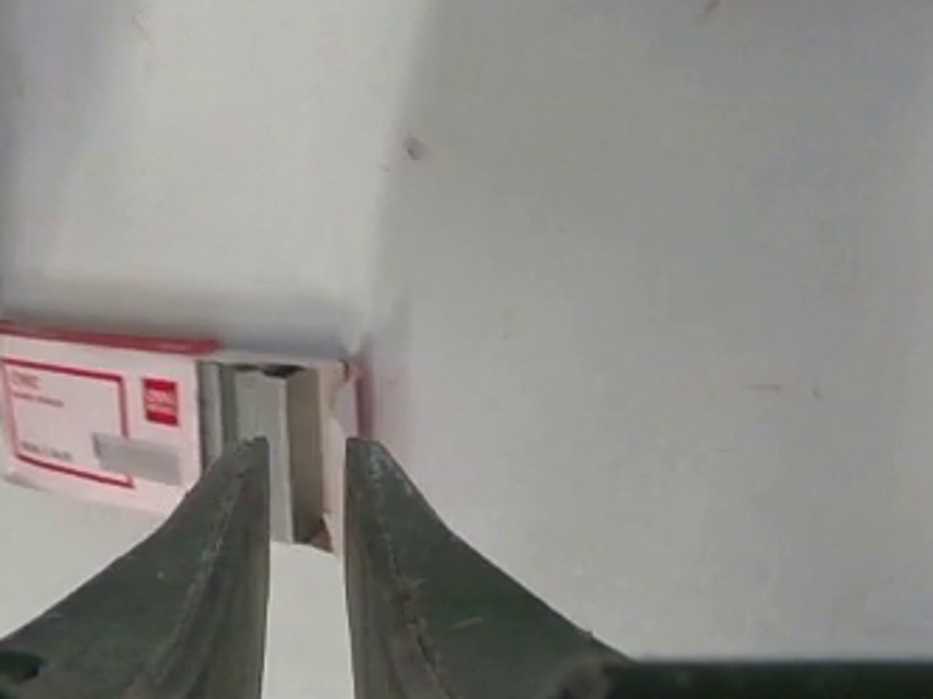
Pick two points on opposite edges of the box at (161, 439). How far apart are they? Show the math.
Actual size ~ 3.8 cm
Edges: (150, 513), (177, 338)
Size in pixels = sqrt((177 - 150)**2 + (513 - 338)**2) = 177 px
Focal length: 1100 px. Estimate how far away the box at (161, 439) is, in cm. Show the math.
Depth = focal length * actual size / size in pixels = 1100 * 3.8 / 177 = 23.6 cm
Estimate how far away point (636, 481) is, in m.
0.185
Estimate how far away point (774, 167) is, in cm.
16.3
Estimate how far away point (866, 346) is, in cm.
16.1
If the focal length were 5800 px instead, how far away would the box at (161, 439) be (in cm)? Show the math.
Depth = focal length * actual size / size in pixels = 5800 * 3.8 / 177 = 124.5 cm
